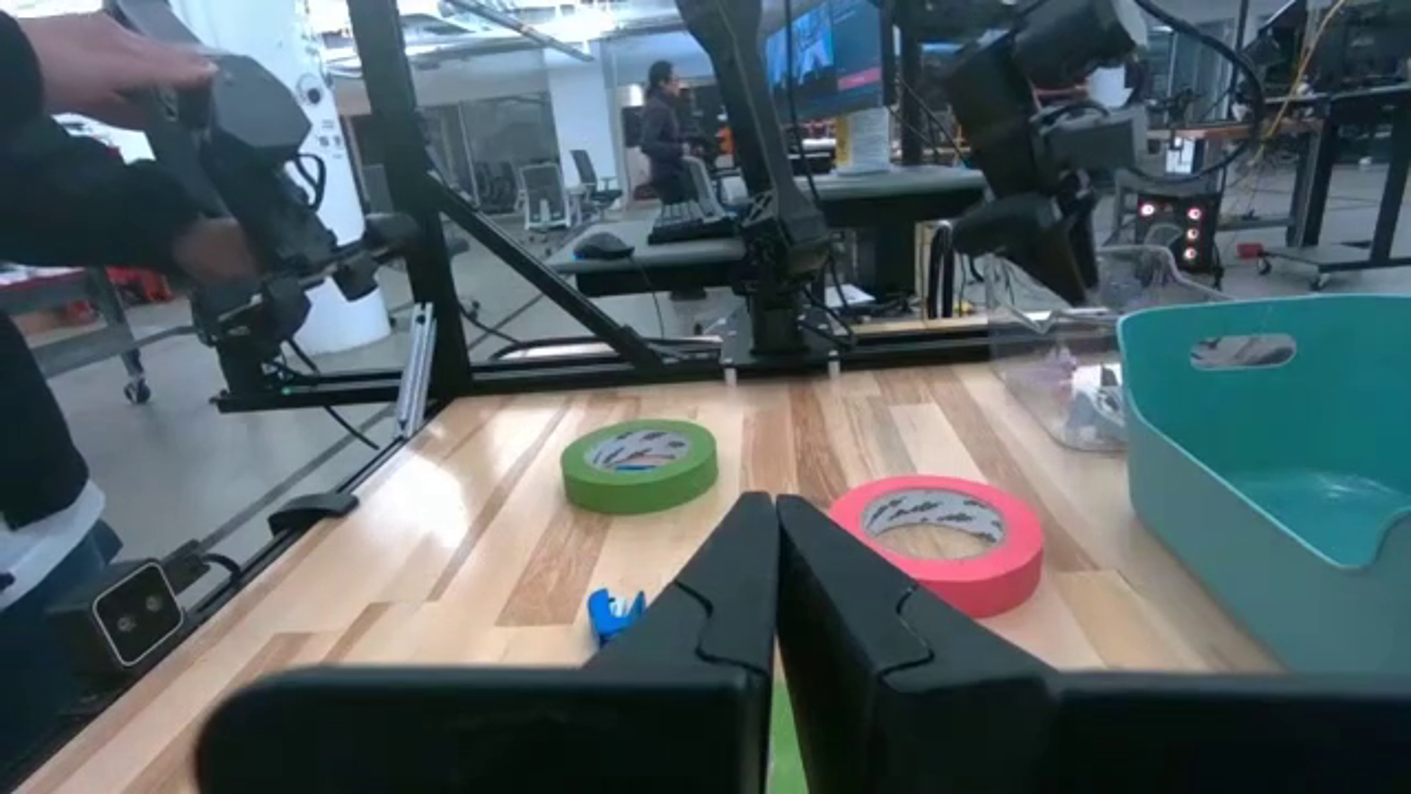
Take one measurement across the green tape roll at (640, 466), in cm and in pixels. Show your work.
True size ≈ 11.1 cm
Edge pixels: (565, 478), (716, 455)
Size in pixels = √((716 - 565)² + (478 - 455)²) = 153 px
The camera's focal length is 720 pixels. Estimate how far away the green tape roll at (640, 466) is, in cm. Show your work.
Distance from the camera = focal length · true size / size in pixels = 720 · 11.1 / 153 = 52.2 cm
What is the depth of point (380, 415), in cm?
76.7
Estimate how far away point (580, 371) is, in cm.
77.5
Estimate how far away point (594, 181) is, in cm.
470.5
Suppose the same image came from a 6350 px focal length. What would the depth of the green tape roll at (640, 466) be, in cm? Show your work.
Distance from the camera = focal length · true size / size in pixels = 6350 · 11.1 / 153 = 460.7 cm
